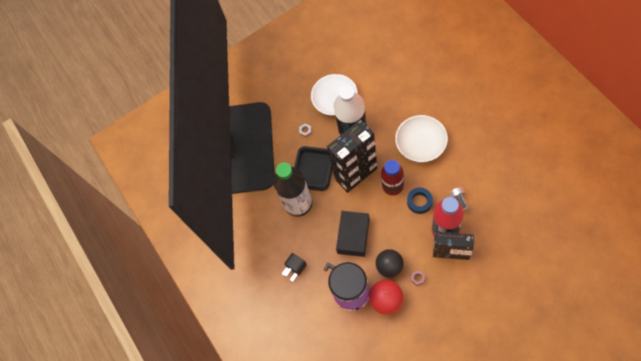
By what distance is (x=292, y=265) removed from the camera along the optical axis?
1.330 metres

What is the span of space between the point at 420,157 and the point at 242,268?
45.4cm

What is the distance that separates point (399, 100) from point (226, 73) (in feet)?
1.300

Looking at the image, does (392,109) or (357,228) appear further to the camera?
(392,109)

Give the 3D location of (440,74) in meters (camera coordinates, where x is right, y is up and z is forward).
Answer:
(0.276, 0.243, 1.492)

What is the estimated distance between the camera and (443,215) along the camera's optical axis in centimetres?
123.1

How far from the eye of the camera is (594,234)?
1312mm

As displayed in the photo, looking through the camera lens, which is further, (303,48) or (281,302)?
(303,48)

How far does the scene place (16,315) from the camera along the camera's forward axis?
2.297m

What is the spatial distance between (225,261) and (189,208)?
240 mm

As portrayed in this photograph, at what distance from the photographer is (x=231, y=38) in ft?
8.650

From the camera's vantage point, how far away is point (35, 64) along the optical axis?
2.706 meters

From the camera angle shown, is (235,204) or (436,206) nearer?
(436,206)

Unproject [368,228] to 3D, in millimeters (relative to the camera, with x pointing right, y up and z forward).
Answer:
(100, -100, 1359)

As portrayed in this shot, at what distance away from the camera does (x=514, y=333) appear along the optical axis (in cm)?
125.8

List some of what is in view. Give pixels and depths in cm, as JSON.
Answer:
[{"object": "bottle", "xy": [447, 216], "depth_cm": 122.7}, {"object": "can", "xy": [349, 286], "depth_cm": 122.0}]

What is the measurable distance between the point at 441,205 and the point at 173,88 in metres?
0.544

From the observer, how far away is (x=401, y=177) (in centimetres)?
133.0
